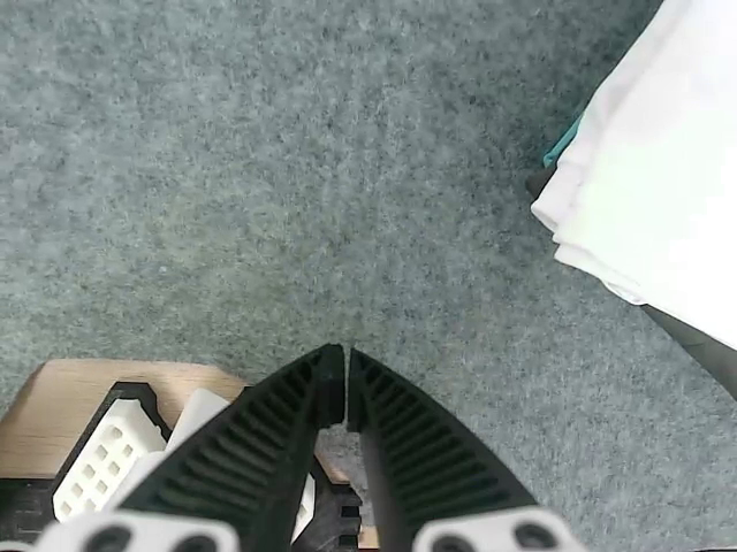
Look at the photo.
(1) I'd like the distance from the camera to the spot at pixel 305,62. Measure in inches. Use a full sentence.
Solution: Measured from the camera, the spot at pixel 305,62 is 7.6 inches away.
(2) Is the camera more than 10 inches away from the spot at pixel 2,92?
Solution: no
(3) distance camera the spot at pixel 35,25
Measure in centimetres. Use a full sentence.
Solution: The range from the camera to the spot at pixel 35,25 is 18.1 centimetres.
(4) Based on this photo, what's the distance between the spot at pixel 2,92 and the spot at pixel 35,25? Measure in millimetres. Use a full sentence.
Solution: The distance of the spot at pixel 2,92 from the spot at pixel 35,25 is about 27 millimetres.
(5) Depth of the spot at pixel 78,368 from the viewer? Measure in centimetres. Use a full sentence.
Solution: The spot at pixel 78,368 appears at a camera distance of 22.4 centimetres.
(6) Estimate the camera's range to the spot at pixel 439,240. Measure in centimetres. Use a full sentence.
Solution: In camera coordinates, the spot at pixel 439,240 has a depth of 21.2 centimetres.
